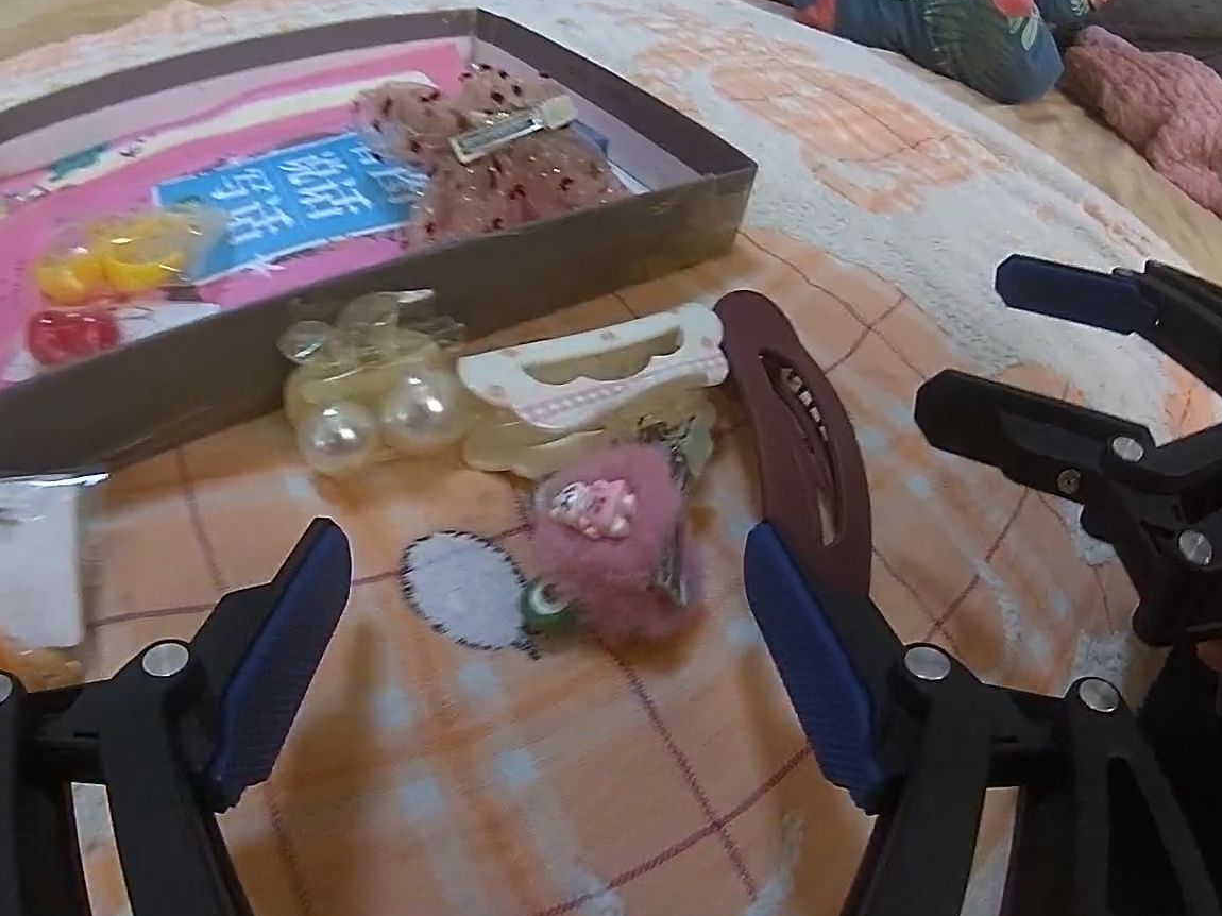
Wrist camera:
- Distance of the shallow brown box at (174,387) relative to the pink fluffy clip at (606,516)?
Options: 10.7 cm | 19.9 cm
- 10.7 cm
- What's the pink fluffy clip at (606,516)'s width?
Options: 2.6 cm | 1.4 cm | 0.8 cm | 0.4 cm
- 2.6 cm
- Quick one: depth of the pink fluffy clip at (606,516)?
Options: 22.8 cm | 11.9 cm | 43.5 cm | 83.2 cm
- 11.9 cm
